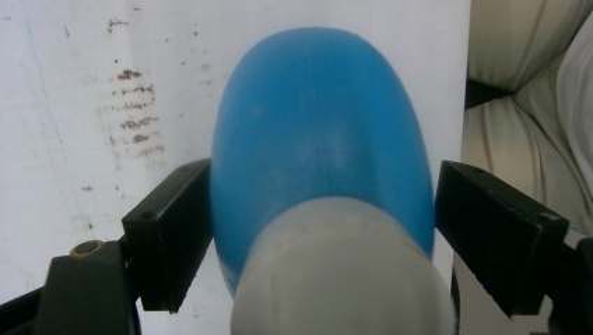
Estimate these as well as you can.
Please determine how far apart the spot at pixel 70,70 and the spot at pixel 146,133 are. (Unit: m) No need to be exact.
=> 0.07 m
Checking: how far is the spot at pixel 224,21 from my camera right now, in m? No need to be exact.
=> 0.20 m
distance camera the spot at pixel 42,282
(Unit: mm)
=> 252 mm
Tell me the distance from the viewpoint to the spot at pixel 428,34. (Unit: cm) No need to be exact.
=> 21 cm
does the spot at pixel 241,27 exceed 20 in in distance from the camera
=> No
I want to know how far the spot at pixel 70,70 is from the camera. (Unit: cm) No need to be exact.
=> 21 cm
